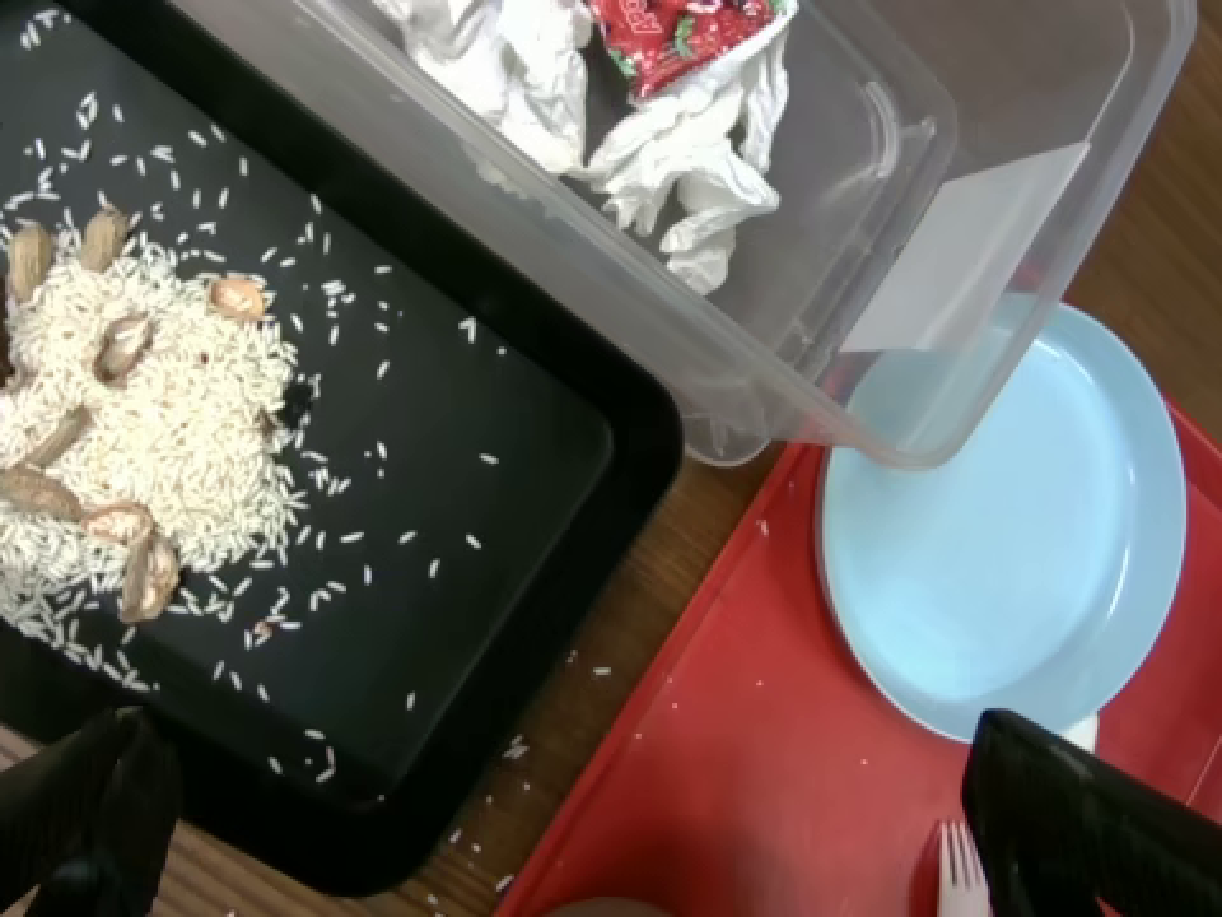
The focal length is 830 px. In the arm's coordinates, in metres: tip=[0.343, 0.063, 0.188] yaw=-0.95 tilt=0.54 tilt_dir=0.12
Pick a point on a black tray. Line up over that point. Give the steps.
Black tray: pixel (528, 393)
Going straight down, the gripper lands at: (406, 563)
Offset right in the picture ≈ 0.042 m
Offset up in the picture ≈ 0.060 m
Picture right, in the arm's axes = (cos(yaw), sin(yaw)) = (cos(-0.95), sin(-0.95)) = (0.582, -0.813)
Picture up, in the arm's axes = (-sin(yaw), cos(yaw)) = (0.813, 0.582)
Move = offset right * picture right + offset up * picture up = 0.042 * (0.582, -0.813) + 0.060 * (0.813, 0.582) = (0.073, 0.001) m
New position = tip + move = (0.343, 0.063) + (0.073, 0.001) = (0.416, 0.064) m
Length of the move = sqrt(0.073^2 + 0.001^2) = 0.073 m
Lined up already (within 0.02 m)? 0.073 >= 0.02, so no
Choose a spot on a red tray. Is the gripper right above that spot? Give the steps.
Red tray: pixel (759, 801)
Going straight down, the gripper lands at: (406, 563)
Offset right in the picture ≈ 0.139 m
Offset up in the picture ≈ -0.097 m
Picture right, in the arm's axes = (cos(yaw), sin(yaw)) = (cos(-0.95), sin(-0.95)) = (0.582, -0.813)
Picture up, in the arm's axes = (-sin(yaw), cos(yaw)) = (0.813, 0.582)
Move = offset right * picture right + offset up * picture up = 0.139 * (0.582, -0.813) + (-0.097) * (0.813, 0.582) = (0.002, -0.169) m
New position = tip + move = (0.343, 0.063) + (0.002, -0.169) = (0.345, -0.106) m
Length of the move = sqrt(0.002^2 + (-0.169)^2) = 0.169 m
Lined up (within 0.02 m)? 0.169 >= 0.02, so no
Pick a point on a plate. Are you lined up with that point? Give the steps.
Plate: pixel (996, 556)
Going straight down, the gripper lands at: (406, 563)
Offset right in the picture ≈ 0.249 m
Offset up in the picture ≈ -0.001 m
Picture right, in the arm's axes = (cos(yaw), sin(yaw)) = (cos(-0.95), sin(-0.95)) = (0.582, -0.813)
Picture up, in the arm's axes = (-sin(yaw), cos(yaw)) = (0.813, 0.582)
Move = offset right * picture right + offset up * picture up = 0.249 * (0.582, -0.813) + (-0.001) * (0.813, 0.582) = (0.144, -0.203) m
New position = tip + move = (0.343, 0.063) + (0.144, -0.203) = (0.487, -0.140) m
Length of the move = sqrt(0.144^2 + (-0.203)^2) = 0.249 m
Lined up (within 0.02 m)? 0.249 >= 0.02, so no
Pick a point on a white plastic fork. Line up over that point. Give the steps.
White plastic fork: pixel (958, 869)
Going straight down, the gripper lands at: (406, 563)
Offset right in the picture ≈ 0.231 m
Offset up in the picture ≈ -0.133 m
Picture right, in the arm's axes = (cos(yaw), sin(yaw)) = (cos(-0.95), sin(-0.95)) = (0.582, -0.813)
Picture up, in the arm's axes = (-sin(yaw), cos(yaw)) = (0.813, 0.582)
Move = offset right * picture right + offset up * picture up = 0.231 * (0.582, -0.813) + (-0.133) * (0.813, 0.582) = (0.026, -0.265) m
New position = tip + move = (0.343, 0.063) + (0.026, -0.265) = (0.369, -0.202) m
Length of the move = sqrt(0.026^2 + (-0.265)^2) = 0.266 m
Lined up already (within 0.02 m)? 0.266 >= 0.02, so no
